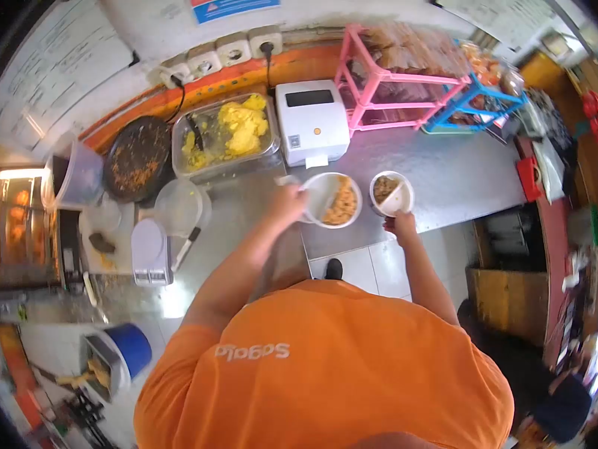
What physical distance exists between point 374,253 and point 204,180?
116.1 cm

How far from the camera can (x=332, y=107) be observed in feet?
1.828

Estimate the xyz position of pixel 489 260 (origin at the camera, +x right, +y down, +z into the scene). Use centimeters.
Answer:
(156.3, 29.0, 139.0)

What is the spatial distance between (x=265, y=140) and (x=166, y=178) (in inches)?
12.17

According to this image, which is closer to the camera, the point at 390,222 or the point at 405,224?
the point at 405,224

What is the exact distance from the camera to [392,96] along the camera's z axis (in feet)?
1.756

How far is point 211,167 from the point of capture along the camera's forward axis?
59.2cm

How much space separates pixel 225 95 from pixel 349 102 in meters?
0.446

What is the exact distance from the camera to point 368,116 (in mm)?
684

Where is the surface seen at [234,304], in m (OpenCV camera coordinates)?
(-0.102, 0.125, 0.338)

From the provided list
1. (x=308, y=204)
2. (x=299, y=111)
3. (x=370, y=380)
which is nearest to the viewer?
(x=370, y=380)

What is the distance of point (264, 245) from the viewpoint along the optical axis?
1.427ft

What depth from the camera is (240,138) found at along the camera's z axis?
572 millimetres

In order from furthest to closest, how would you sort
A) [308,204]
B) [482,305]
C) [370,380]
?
[482,305], [308,204], [370,380]

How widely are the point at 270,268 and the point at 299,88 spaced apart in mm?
546

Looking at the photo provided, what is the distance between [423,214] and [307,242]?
40.0cm

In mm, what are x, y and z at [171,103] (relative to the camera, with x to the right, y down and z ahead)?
(-430, -404, 607)

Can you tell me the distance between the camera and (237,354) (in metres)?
0.191

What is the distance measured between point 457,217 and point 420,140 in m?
0.311

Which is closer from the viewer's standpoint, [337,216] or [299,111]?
[337,216]

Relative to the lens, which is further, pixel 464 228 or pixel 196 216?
pixel 464 228

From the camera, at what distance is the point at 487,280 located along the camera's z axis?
1.147 m

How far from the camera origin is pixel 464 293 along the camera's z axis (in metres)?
1.405
